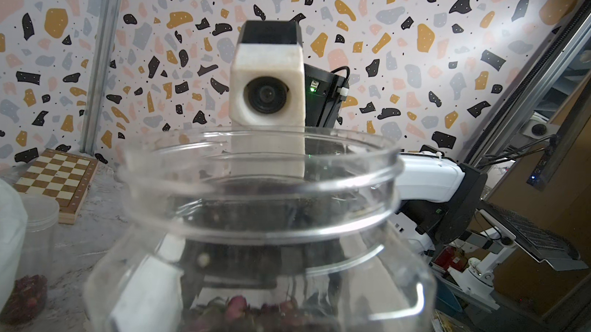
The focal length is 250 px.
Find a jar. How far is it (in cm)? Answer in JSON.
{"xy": [26, 301], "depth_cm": 33.4}
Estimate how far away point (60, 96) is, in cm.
65.5
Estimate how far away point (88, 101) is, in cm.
73.1
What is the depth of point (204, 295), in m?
0.078
